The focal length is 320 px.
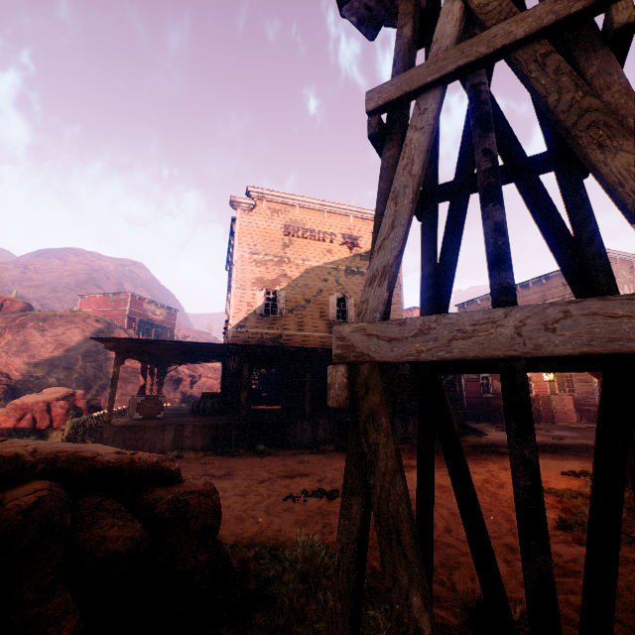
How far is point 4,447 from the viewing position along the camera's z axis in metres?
2.25

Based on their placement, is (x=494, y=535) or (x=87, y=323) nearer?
(x=494, y=535)

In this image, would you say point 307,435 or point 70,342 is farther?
point 70,342

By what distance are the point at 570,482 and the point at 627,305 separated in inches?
363

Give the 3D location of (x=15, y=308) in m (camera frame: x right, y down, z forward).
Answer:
(-26.85, -0.84, 28.22)

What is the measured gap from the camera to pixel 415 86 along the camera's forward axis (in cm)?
166

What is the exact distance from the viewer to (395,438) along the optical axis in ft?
4.26

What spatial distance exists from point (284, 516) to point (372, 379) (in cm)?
523

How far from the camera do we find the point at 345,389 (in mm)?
1379

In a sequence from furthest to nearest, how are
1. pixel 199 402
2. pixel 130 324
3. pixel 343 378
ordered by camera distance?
pixel 130 324 → pixel 199 402 → pixel 343 378

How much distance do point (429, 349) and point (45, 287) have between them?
8884 centimetres

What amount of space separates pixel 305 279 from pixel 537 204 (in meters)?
15.6

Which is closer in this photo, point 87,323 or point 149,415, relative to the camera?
point 149,415

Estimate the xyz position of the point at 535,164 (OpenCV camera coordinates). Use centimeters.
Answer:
(157, -110, 229)

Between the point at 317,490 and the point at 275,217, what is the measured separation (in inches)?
574

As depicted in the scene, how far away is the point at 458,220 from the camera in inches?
97.7

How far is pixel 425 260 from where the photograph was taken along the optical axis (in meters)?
2.48

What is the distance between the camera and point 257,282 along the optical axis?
16.7 metres

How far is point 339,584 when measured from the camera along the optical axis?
1.27 metres

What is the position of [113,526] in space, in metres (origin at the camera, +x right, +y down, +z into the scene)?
(-1.54, 1.58, 2.40)

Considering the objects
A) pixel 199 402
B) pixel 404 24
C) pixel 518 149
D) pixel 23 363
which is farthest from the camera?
pixel 23 363

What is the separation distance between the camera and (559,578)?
3400 millimetres

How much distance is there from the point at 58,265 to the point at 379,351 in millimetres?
95221
